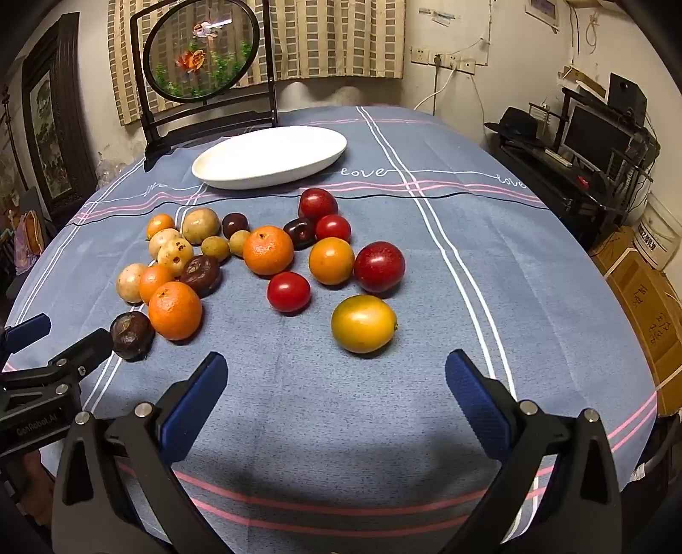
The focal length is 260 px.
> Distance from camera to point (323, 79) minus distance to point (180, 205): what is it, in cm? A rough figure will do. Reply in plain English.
Something like 63 centimetres.
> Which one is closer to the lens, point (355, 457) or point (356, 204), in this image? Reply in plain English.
Point (355, 457) sits closer.
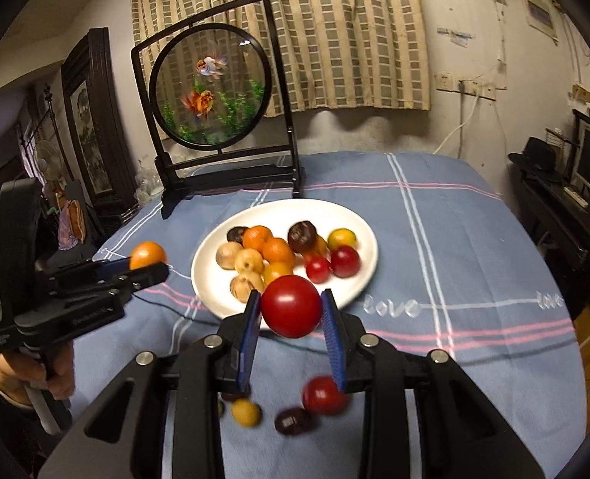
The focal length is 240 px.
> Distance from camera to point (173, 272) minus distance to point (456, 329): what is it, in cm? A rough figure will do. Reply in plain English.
Something like 15 centimetres.
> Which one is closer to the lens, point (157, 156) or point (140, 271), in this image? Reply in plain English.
Point (140, 271) sits closer.
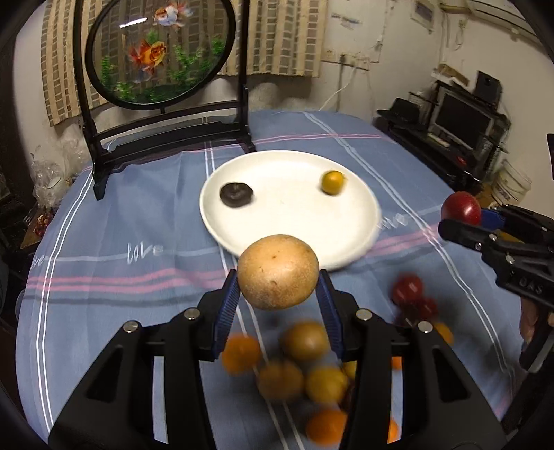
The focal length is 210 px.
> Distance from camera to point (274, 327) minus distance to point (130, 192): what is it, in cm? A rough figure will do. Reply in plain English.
Something like -13 centimetres.
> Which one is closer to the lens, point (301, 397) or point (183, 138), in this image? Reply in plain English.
Point (301, 397) sits closer.
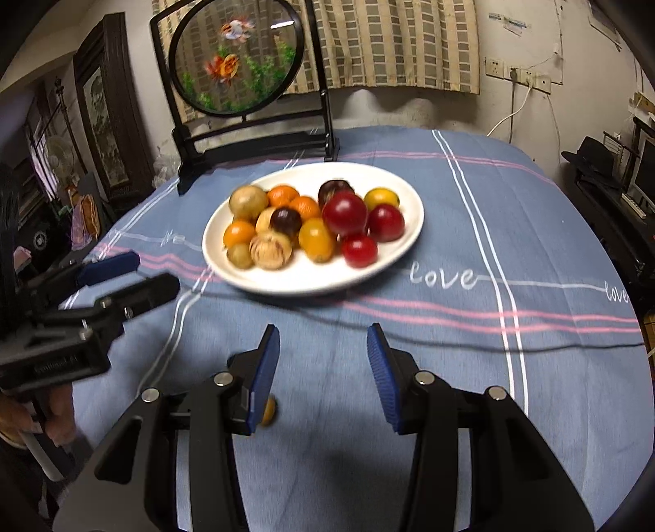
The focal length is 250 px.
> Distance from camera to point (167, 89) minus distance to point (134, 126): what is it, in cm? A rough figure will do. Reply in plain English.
Something like -65 centimetres.
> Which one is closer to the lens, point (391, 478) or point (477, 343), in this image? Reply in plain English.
Point (391, 478) sits closer.
